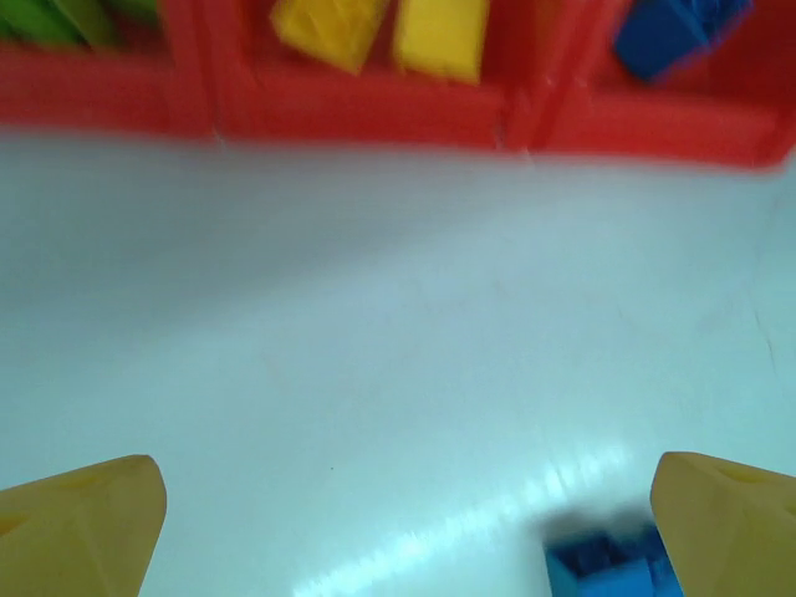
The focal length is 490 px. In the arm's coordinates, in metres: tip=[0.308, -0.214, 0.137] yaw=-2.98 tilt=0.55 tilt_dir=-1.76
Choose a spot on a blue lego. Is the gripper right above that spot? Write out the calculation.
Blue lego: at (610, 566)
Going straight down, the gripper lands at: (349, 397)
Offset right in the picture ≈ 0.106 m
Offset up in the picture ≈ -0.072 m
Picture right, in the arm's axes = (cos(yaw), sin(yaw)) = (cos(-2.98), sin(-2.98)) = (-0.987, -0.161)
Picture up, in the arm's axes = (-sin(yaw), cos(yaw)) = (0.161, -0.987)
Move = offset right × picture right + offset up × picture up = 0.106 × (-0.987, -0.161) + (-0.072) × (0.161, -0.987) = (-0.116, 0.054) m
Goal = tip + move = (0.308, -0.214) + (-0.116, 0.054) = (0.192, -0.160) m
Distance to move = √((-0.116)² + 0.054²) = 0.128 m
Lined up (within 0.02 m)? 0.128 ≥ 0.02, so no
